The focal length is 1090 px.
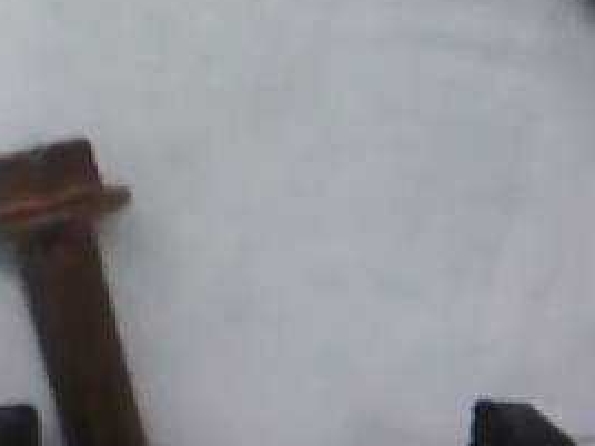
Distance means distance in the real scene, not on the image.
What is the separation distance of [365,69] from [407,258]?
2.6 cm

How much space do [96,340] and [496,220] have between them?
58mm

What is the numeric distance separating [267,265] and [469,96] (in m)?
0.04

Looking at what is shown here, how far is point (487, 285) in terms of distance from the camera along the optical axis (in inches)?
6.01

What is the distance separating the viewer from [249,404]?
14.2cm

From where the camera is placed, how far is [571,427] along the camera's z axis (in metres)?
0.16

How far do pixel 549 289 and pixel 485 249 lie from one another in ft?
0.04

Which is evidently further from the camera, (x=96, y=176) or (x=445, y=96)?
(x=445, y=96)

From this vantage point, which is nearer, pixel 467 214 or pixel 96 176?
pixel 96 176

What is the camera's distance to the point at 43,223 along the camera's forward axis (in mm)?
125

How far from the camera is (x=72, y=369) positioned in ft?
0.42

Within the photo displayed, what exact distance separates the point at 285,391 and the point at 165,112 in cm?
3.9

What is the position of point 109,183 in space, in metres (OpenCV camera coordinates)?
(-0.023, -0.005, 0.136)

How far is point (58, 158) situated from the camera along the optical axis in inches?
5.06

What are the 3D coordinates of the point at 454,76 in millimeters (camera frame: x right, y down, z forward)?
(21, -20, 151)

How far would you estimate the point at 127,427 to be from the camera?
0.13m

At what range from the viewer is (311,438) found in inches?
5.68

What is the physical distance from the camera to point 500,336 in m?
0.15

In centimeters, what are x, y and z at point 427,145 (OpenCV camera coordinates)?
(1.8, -1.1, 15.0)
